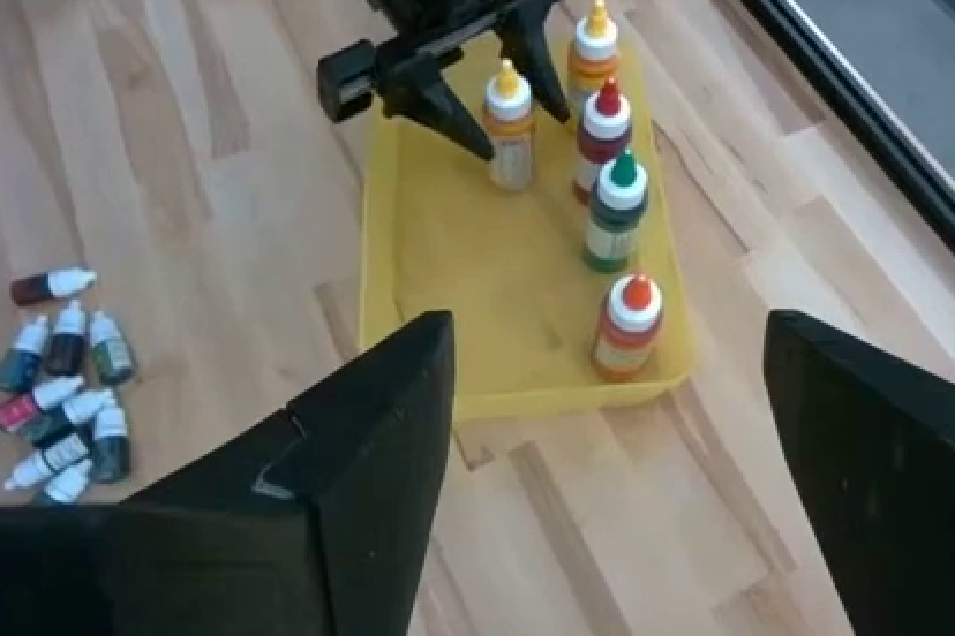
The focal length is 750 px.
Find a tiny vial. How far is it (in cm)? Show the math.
Location: (17, 367)
Endpoints: (7, 391), (44, 317)
Size in pixels = √((44 - 7)² + (391 - 317)²) = 83 px
True size ≈ 4.8 cm
Depth = focal length × true size / size in pixels = 750 × 4.8 / 83 = 43.4 cm
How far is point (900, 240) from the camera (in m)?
0.523
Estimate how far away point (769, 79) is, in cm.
59.0
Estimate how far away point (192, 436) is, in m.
0.448
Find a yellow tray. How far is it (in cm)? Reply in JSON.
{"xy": [474, 247], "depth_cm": 51.5}
